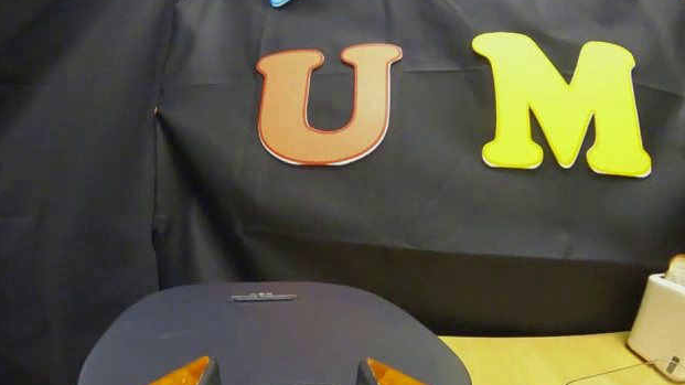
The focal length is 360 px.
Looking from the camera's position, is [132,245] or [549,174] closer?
[549,174]

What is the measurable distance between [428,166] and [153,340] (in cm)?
53.2

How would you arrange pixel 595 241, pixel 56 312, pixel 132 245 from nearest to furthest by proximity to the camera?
1. pixel 595 241
2. pixel 56 312
3. pixel 132 245

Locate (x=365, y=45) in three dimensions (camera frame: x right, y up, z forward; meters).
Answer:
(0.056, 0.345, 0.667)

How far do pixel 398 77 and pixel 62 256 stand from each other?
83.0cm

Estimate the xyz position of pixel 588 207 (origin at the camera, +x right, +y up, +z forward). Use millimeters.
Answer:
(425, -15, 493)

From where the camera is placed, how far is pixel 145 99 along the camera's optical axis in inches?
29.45

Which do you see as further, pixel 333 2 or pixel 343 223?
pixel 333 2

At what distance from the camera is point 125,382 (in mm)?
122

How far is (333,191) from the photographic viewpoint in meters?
0.648

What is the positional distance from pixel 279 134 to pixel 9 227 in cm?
63.5

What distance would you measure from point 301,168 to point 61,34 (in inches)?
26.93

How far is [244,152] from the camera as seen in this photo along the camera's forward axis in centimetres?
71.6

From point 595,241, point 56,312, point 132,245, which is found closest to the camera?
point 595,241

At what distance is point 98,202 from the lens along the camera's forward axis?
0.656 m

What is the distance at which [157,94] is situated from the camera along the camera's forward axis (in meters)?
0.777

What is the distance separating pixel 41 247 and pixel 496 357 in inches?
36.52

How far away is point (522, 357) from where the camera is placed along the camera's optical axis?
0.467 m

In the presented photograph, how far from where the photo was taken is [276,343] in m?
0.181

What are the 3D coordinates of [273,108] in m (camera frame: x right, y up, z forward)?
(-0.143, 0.206, 0.720)

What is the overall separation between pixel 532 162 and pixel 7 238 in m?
1.028

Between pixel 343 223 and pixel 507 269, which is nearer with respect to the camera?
pixel 507 269

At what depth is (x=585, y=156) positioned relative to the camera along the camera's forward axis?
494 mm
